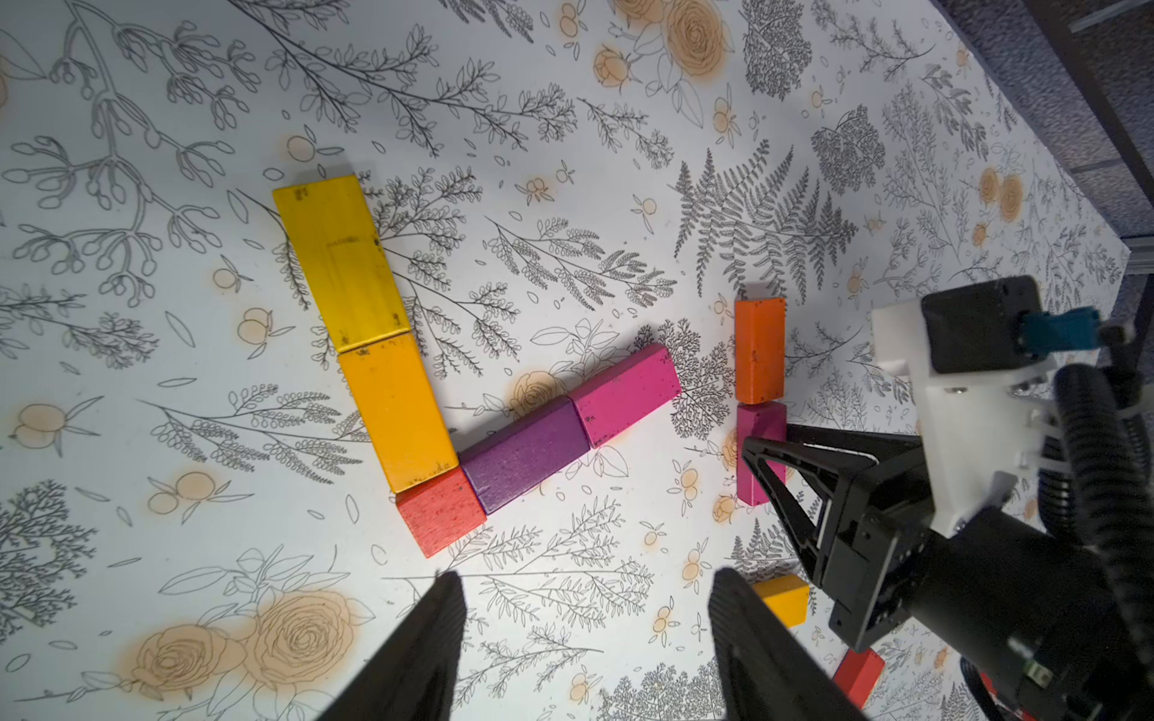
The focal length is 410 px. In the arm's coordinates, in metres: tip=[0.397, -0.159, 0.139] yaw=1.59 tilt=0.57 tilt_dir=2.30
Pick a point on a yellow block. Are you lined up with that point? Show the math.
Yellow block: pixel (330, 229)
Spot straight below the gripper: (484, 451)
Offset right in the picture ~ -0.055 m
Offset up in the picture ~ 0.089 m
Picture right, in the arm's axes = (cos(yaw), sin(yaw)) = (cos(1.59), sin(1.59)) = (-0.019, 1.000)
Picture up, in the arm's axes = (-sin(yaw), cos(yaw)) = (-1.000, -0.019)
Move = offset right * picture right + offset up * picture up = -0.055 * (-0.019, 1.000) + 0.089 * (-1.000, -0.019) = (-0.088, -0.057) m
New position = tip + move = (0.397, -0.159) + (-0.088, -0.057) = (0.309, -0.216) m
Length of the move = sqrt((-0.088)**2 + (-0.057)**2) = 0.105 m
Lined up (within 0.02 m)? 0.105 >= 0.02, so no
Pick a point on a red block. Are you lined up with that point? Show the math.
Red block: pixel (439, 506)
Spot straight below the gripper: (484, 451)
Offset right in the picture ~ -0.020 m
Offset up in the picture ~ -0.022 m
Picture right, in the arm's axes = (cos(yaw), sin(yaw)) = (cos(1.59), sin(1.59)) = (-0.019, 1.000)
Picture up, in the arm's axes = (-sin(yaw), cos(yaw)) = (-1.000, -0.019)
Move = offset right * picture right + offset up * picture up = -0.020 * (-0.019, 1.000) + (-0.022) * (-1.000, -0.019) = (0.022, -0.020) m
New position = tip + move = (0.397, -0.159) + (0.022, -0.020) = (0.419, -0.179) m
Length of the move = sqrt(0.022**2 + (-0.020)**2) = 0.030 m
Lined up (within 0.02 m)? 0.030 >= 0.02, so no
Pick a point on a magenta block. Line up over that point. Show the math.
Magenta block: pixel (631, 389)
Spot straight below the gripper: (484, 451)
Offset right in the picture ~ 0.077 m
Offset up in the picture ~ 0.022 m
Picture right, in the arm's axes = (cos(yaw), sin(yaw)) = (cos(1.59), sin(1.59)) = (-0.019, 1.000)
Picture up, in the arm's axes = (-sin(yaw), cos(yaw)) = (-1.000, -0.019)
Move = offset right * picture right + offset up * picture up = 0.077 * (-0.019, 1.000) + 0.022 * (-1.000, -0.019) = (-0.023, 0.077) m
New position = tip + move = (0.397, -0.159) + (-0.023, 0.077) = (0.374, -0.082) m
Length of the move = sqrt((-0.023)**2 + 0.077**2) = 0.080 m
Lined up to begin with (within 0.02 m)? 0.080 >= 0.02, so no
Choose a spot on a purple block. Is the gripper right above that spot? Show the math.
Purple block: pixel (535, 446)
Spot straight below the gripper: (484, 451)
Offset right in the picture ~ 0.025 m
Offset up in the picture ~ 0.000 m
Picture right, in the arm's axes = (cos(yaw), sin(yaw)) = (cos(1.59), sin(1.59)) = (-0.019, 1.000)
Picture up, in the arm's axes = (-sin(yaw), cos(yaw)) = (-1.000, -0.019)
Move = offset right * picture right + offset up * picture up = 0.025 * (-0.019, 1.000) + 0.000 * (-1.000, -0.019) = (0.000, 0.025) m
New position = tip + move = (0.397, -0.159) + (0.000, 0.025) = (0.397, -0.134) m
Length of the move = sqrt(0.000**2 + 0.025**2) = 0.025 m
Lined up (within 0.02 m)? 0.025 >= 0.02, so no
